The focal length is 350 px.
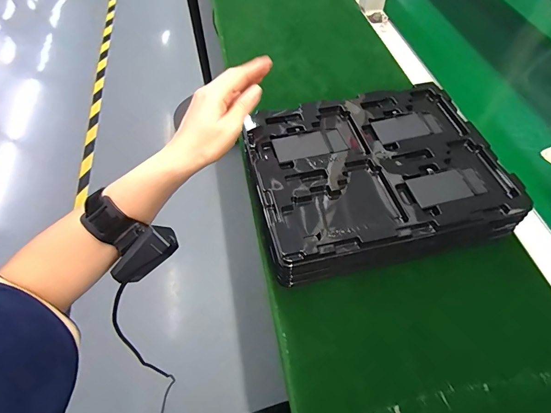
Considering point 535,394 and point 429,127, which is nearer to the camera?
point 535,394

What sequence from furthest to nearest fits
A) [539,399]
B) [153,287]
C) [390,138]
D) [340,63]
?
[153,287] > [340,63] > [390,138] > [539,399]

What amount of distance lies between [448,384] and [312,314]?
0.14 metres

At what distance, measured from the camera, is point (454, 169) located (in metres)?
0.40

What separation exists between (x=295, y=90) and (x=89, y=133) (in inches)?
46.18

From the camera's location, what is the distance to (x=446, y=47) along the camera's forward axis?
795 millimetres

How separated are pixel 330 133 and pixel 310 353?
24.9cm

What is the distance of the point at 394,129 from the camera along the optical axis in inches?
17.04

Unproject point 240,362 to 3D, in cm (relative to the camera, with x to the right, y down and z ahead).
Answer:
(-9.8, 44.3, 100.7)

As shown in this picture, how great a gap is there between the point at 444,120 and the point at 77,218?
0.44m

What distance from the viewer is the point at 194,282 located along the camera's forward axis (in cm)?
106.7

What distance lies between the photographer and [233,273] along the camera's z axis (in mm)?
1081

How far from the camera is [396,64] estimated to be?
62.4 cm

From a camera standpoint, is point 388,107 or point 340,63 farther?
point 340,63

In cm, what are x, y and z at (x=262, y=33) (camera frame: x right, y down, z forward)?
(-2.4, -32.6, 66.8)

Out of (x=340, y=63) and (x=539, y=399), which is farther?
(x=340, y=63)

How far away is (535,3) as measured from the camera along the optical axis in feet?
2.68

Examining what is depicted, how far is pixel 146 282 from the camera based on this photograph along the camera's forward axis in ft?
3.37

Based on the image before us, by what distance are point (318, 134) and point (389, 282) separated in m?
0.19

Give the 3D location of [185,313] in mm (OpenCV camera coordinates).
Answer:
(-265, 317, 1050)

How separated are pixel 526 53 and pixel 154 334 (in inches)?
48.92

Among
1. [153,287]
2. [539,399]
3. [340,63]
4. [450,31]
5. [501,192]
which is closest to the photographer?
[539,399]

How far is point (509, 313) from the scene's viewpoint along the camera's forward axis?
0.36 metres
